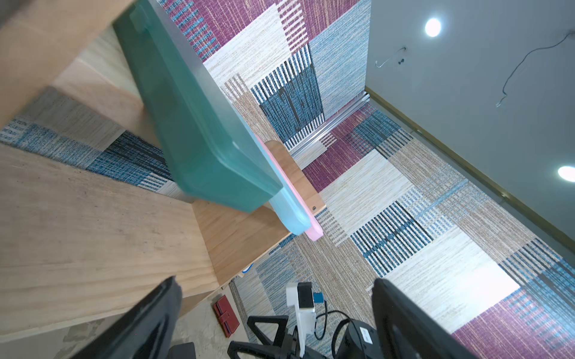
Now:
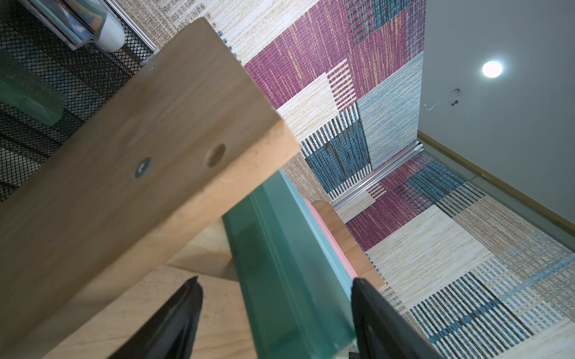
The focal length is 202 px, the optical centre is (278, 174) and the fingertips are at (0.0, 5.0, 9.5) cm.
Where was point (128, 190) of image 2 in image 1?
out of view
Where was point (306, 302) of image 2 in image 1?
[212, 119]
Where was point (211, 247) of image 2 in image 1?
[111, 81]
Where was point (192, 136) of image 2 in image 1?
out of view
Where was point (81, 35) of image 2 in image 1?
out of view
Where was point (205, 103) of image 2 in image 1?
out of view
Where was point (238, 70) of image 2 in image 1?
out of view
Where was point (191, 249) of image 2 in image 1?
[85, 73]
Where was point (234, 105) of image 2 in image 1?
out of view
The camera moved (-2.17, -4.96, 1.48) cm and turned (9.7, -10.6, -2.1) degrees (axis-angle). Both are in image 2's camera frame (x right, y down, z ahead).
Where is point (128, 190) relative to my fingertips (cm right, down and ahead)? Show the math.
Match in image 1: out of view, so can't triangulate
Depth by eye ~ 8.4 cm
Right of the camera = (x - centre x) * depth / focal length = (128 - 278) * 8.4 / 202 = -6.2 cm
Down from the camera = (y - centre y) * depth / focal length = (190 - 174) * 8.4 / 202 = 0.7 cm
From the fingertips = (right, down, depth) - fingertips = (-6.2, 0.7, 8.4) - (0.0, 5.0, 9.5) = (-6.2, -4.3, -1.1) cm
Between the fingers? no
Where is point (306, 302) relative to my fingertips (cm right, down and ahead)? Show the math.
Match in image 1: (212, 119)
Lens distortion: small
Without the rotation = (212, 119) rotated by (-9.7, 10.6, 2.1) degrees = (254, 154)
Parallax in y = 154 - 302 = -148 px
Pixels from centre = 154 - 174 = -20 px
Depth = (focal length * move down - pixels from centre * move ahead) / parallax = (202 * (-4.96) - (-20) * 1.48) / (-148) = (-1001.92 - (-29.6)) / (-148) = -972.32 / (-148) = 6.6 cm
Right of the camera ~ 0.9 cm
Down from the camera ~ 3.9 cm
From the fingertips = (right, down, depth) - fingertips = (0.9, 3.9, 6.6) - (0.0, 5.0, 9.5) = (0.9, -1.1, -2.9) cm
Between the fingers? no
